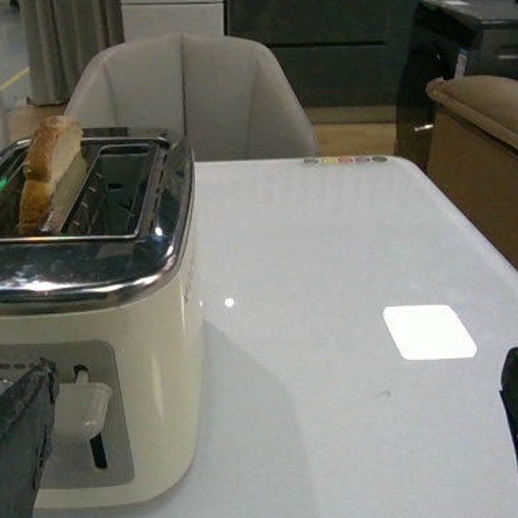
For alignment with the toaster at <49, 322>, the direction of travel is left.
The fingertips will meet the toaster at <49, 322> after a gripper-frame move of 8.5 cm left, 8.9 cm down and 12.5 cm forward.
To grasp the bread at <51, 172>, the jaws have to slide left.
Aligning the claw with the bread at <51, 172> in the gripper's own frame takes 10.9 cm left and 5.9 cm down.
